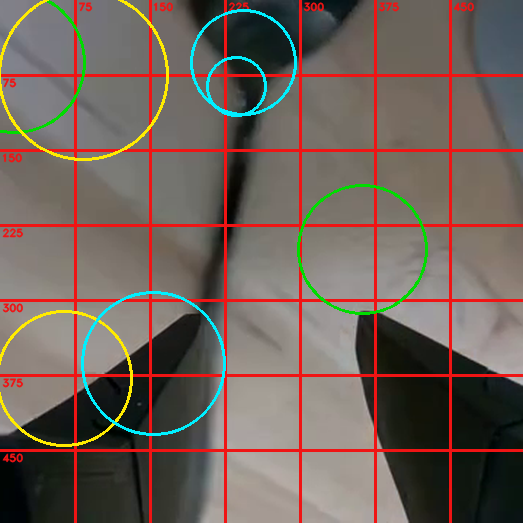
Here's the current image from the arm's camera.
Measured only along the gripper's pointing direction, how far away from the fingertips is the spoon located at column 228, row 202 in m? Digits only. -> 0.020
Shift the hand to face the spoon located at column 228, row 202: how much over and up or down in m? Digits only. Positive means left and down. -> [0.014, -0.027]
